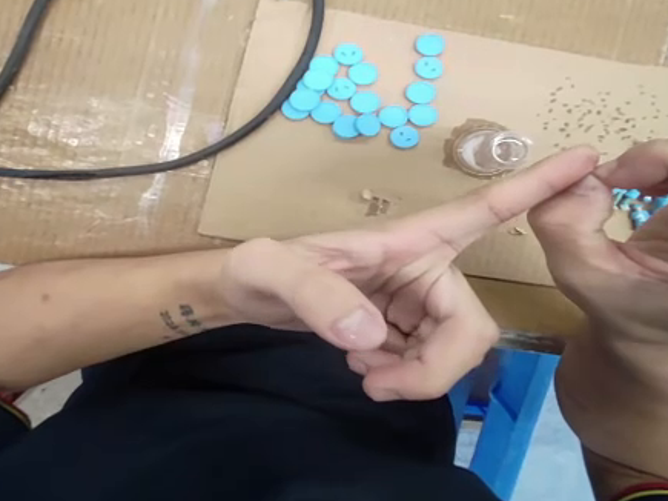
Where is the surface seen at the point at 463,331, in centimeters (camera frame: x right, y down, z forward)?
(3.9, 3.1, 16.5)

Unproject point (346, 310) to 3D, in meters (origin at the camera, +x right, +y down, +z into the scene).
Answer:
(0.003, 0.021, 0.148)

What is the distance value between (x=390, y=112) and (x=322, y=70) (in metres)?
0.053

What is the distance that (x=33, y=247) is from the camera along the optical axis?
288mm

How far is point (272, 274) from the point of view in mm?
155

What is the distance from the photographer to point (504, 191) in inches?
6.33

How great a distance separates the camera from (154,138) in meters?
0.272

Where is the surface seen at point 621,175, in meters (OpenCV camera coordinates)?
(0.090, -0.032, 0.155)

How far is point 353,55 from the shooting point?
261 millimetres

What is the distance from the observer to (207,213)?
290 mm

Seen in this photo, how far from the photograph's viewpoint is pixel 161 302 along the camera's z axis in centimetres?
22.9

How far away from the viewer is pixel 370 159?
285 millimetres

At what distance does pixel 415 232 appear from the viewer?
0.562 feet

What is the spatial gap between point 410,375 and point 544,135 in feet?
0.721

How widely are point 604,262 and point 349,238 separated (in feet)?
0.274

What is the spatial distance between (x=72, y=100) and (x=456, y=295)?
0.254m
